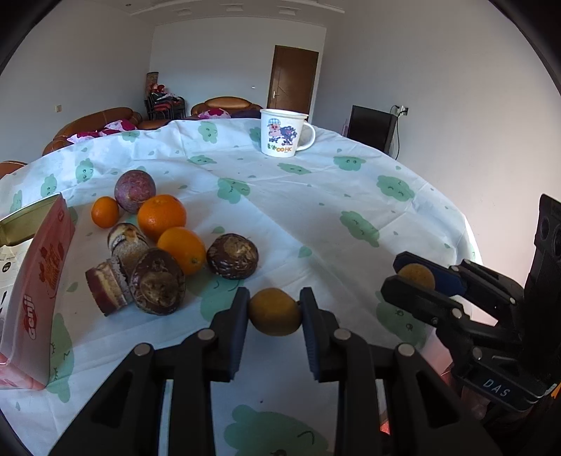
Input: Can you tell how far the spot at (x=313, y=280) is from the camera? [inches]
Output: 6.5 in
Input: Give the range difference of the spot at (x=403, y=219) relative to the spot at (x=325, y=361). [inches]
Output: 8.2 in
Input: How far is the spot at (x=122, y=102) to the spot at (x=403, y=219)? [inches]
Output: 163.1 in
Input: So how far away from us is the spot at (x=112, y=172) in this picture? [inches]
Output: 11.8 in
